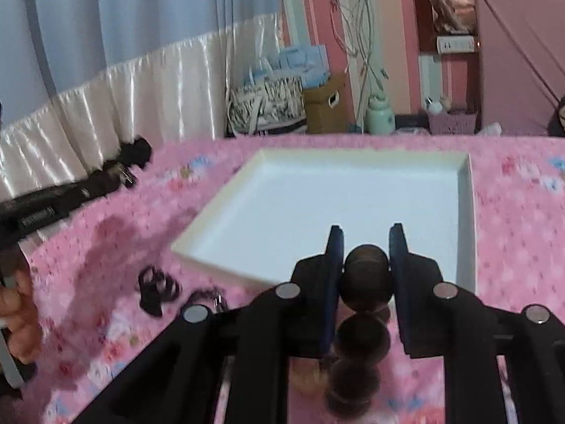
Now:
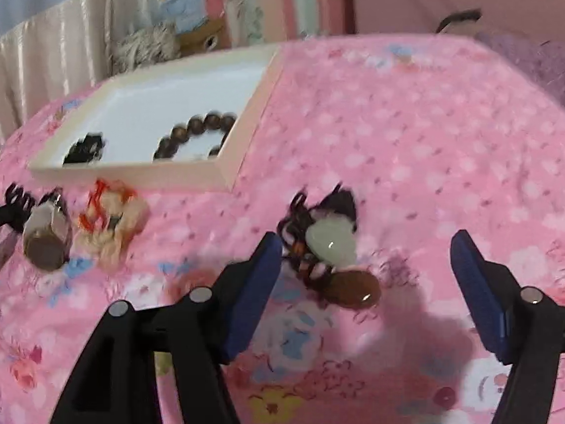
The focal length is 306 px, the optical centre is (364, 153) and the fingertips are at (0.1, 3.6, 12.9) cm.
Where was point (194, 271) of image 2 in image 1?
[427, 408]
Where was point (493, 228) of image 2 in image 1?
out of view
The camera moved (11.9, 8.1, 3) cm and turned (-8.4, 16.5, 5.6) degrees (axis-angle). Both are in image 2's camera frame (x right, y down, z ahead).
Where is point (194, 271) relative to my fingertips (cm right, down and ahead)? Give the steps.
In image 1: (427, 408)
Lens distortion: too large to triangulate
Estimated depth: about 16.2 cm
Right of the camera: about -10.8 cm
Down from the camera: about 7.5 cm
From the fingertips = (right, down, depth) - fingertips = (-10.8, 7.5, 16.2) - (0.1, 3.6, 12.9) = (-10.9, 3.9, 3.3) cm
If I closed now, would that point be between the fingertips? no
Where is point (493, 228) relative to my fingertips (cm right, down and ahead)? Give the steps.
In image 1: out of view, so can't triangulate
Estimated depth: about 18.0 cm
Right of the camera: about 8.3 cm
Down from the camera: about 4.8 cm
From the fingertips = (right, down, depth) - fingertips = (8.3, 4.8, 18.0) - (0.1, 3.6, 12.9) = (8.2, 1.2, 5.1) cm
If I closed now, would that point be between the fingertips? no
